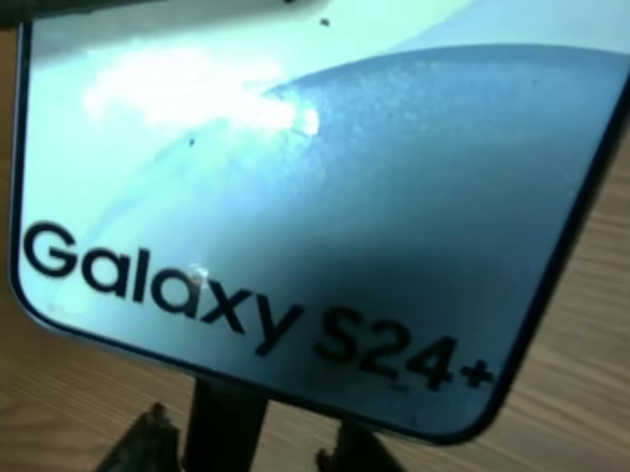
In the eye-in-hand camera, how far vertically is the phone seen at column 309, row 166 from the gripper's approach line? 4.8 cm up
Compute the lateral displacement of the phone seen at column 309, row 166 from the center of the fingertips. 0.6 cm to the right
